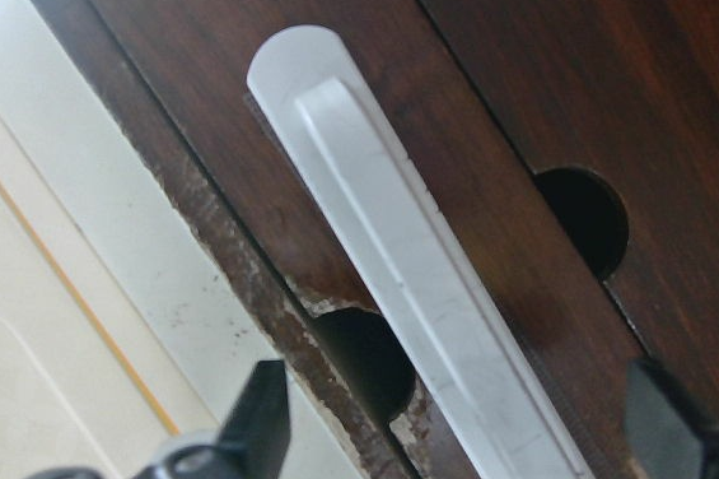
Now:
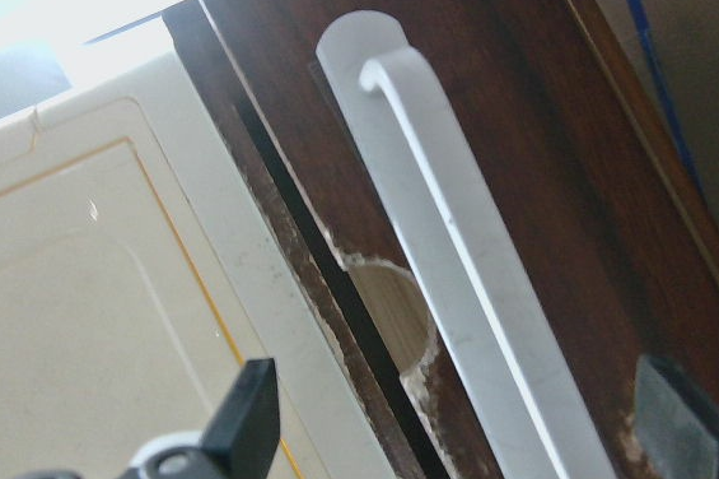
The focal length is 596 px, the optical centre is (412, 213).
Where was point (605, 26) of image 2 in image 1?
out of view
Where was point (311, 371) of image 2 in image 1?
[313, 472]
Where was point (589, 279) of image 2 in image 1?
out of view
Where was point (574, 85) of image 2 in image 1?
out of view
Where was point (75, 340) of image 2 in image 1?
out of view
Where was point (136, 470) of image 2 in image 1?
on the gripper
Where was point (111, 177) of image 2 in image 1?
out of view
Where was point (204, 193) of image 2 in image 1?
[103, 217]
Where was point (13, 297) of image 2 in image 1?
out of view
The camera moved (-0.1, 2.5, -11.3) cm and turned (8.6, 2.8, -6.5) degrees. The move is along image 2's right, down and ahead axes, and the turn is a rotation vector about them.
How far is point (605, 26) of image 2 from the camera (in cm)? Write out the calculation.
In image 1: out of view, so can't triangulate
Estimated depth ≈ 30.4 cm
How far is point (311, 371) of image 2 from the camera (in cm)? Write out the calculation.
In image 1: (313, 472)
Lens distortion: small
With the camera's turn undone = (313, 472) rotated by (-8.6, -2.8, 6.5) degrees = (237, 574)
Parallax in y = 574 - 371 = 203 px
Pixels from centre = 574 - 213 = 361 px
Depth = (focal length · move down - pixels from centre · move ahead) / parallax = (596 · 2.5 - 361 · (-11.3)) / 203 = (1490 - (-4079.3)) / 203 = 5569.3 / 203 = 27.4 cm
